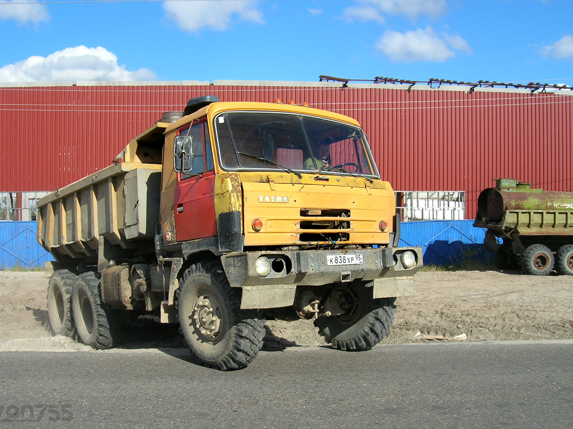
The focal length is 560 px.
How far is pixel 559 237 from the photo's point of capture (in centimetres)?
1900

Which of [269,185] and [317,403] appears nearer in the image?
[317,403]

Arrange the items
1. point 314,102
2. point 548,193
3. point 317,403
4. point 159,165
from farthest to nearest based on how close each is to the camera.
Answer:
point 314,102, point 548,193, point 159,165, point 317,403

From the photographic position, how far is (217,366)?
5700 mm

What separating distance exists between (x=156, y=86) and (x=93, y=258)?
61.9ft

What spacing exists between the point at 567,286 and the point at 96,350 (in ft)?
38.2

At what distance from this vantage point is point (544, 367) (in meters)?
5.71

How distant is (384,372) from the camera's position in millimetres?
5559

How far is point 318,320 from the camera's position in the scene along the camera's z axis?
712cm

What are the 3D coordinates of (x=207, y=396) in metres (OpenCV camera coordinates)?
(-0.67, 1.55, 4.72)

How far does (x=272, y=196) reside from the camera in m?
5.48

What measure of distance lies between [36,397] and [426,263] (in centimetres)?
1827

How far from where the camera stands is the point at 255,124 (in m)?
6.20

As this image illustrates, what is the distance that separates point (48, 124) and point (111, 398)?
2517cm

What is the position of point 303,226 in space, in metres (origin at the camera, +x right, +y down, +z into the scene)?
(0.18, 0.12, 5.72)

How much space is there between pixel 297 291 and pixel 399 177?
2148cm

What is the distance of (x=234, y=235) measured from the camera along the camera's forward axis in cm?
536

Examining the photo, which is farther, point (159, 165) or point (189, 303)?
point (159, 165)

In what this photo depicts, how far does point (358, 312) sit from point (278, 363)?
1.23m

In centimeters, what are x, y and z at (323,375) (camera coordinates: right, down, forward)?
(36, 157, 546)

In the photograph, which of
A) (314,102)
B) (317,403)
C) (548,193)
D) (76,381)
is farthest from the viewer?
(314,102)

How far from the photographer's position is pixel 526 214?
18.4m
